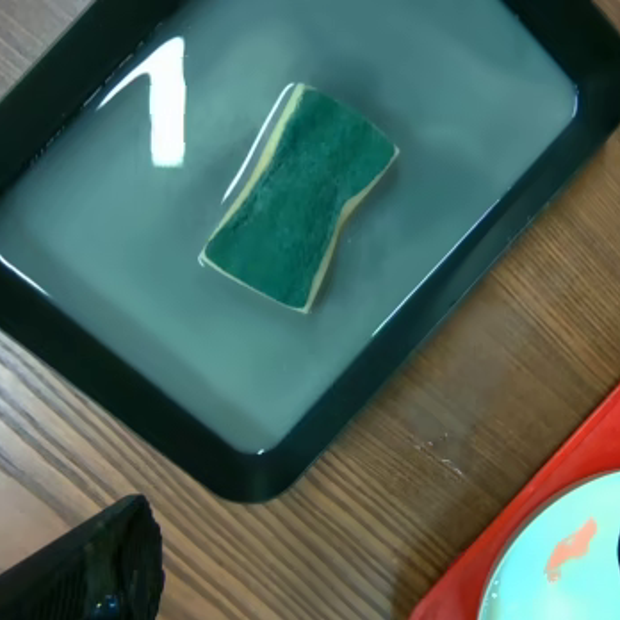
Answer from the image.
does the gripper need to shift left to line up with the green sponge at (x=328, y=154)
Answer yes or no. yes
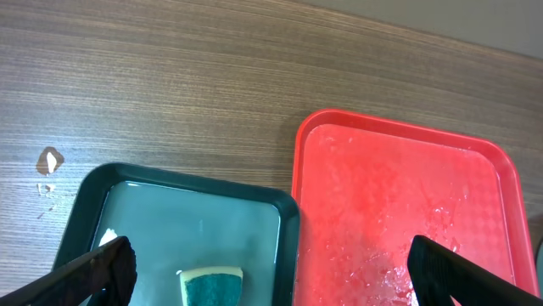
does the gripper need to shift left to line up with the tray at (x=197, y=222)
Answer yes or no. yes
